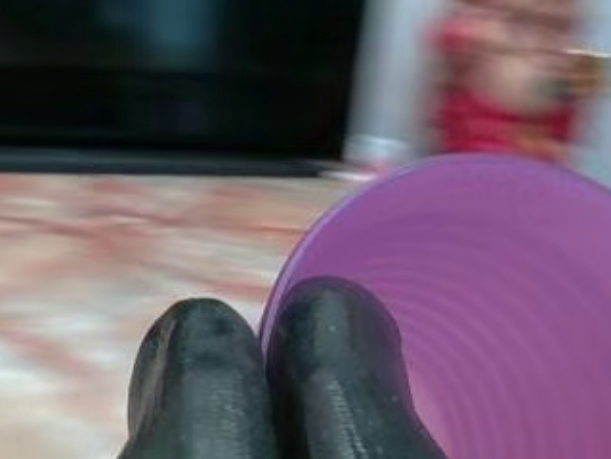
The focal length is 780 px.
Q: Find the distance between the point at column 482, row 349 and the camera.
A: ~14.7 centimeters
Q: Measure how far the point at column 432, row 287 and the point at column 434, row 383 are from each other.
A: ~2.2 centimeters
Q: Depth difference? the point at column 25, row 371 vs. the point at column 589, row 442.
A: ~28.3 centimeters
Q: distance from the point at column 482, row 349 to the point at column 4, row 402?
A: ~31.3 centimeters
Q: How far is the point at column 495, row 331 from where the picture was taken?
A: ~14.5 centimeters
Q: What is the range offset of the point at column 4, row 402 behind the point at column 434, row 383?
A: ~23.4 centimeters
